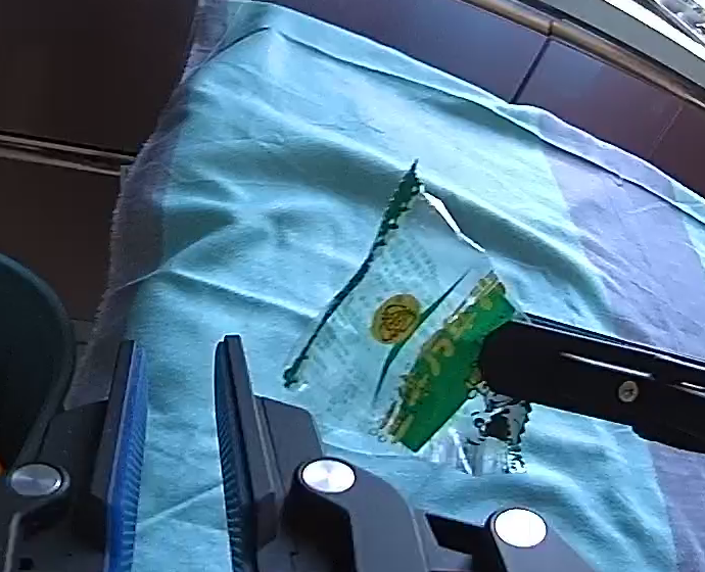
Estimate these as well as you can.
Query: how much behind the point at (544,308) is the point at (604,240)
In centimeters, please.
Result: 8.6 cm
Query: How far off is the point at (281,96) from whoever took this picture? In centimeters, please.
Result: 33.1 cm
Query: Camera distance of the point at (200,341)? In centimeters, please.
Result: 20.5 cm
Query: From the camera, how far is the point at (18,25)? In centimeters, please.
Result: 52.2 cm
